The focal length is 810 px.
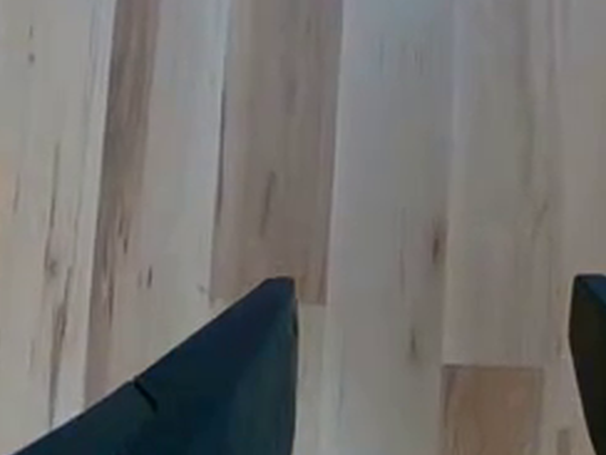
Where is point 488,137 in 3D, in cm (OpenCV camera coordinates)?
(7.0, -3.4, 29.8)

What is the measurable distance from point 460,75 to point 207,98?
96 millimetres

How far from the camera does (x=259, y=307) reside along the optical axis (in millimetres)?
96

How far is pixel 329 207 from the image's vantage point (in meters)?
0.302

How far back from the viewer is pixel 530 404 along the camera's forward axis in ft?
0.967

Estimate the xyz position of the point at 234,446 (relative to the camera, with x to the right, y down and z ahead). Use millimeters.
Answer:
(-6, 19, 74)

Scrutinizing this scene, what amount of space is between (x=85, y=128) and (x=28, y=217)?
0.129 ft

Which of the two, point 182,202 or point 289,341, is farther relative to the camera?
point 182,202

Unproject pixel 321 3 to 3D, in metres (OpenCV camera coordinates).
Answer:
(0.008, -0.086, 0.304)

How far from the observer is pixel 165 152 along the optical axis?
307 millimetres

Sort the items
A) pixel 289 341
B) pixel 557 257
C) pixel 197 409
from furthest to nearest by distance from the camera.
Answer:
1. pixel 557 257
2. pixel 289 341
3. pixel 197 409

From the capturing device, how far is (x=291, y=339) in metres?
0.095

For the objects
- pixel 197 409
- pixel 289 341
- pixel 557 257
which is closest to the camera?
pixel 197 409

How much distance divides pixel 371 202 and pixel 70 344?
0.401 feet

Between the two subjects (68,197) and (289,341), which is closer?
(289,341)

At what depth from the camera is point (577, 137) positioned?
0.970ft

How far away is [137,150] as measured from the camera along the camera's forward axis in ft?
1.011

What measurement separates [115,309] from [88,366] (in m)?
0.023

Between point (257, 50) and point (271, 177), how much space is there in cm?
4.9

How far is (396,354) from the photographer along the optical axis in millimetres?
299

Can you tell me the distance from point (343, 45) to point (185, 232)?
92 mm

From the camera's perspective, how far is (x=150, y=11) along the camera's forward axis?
309mm

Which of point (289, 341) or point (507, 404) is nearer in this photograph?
point (289, 341)
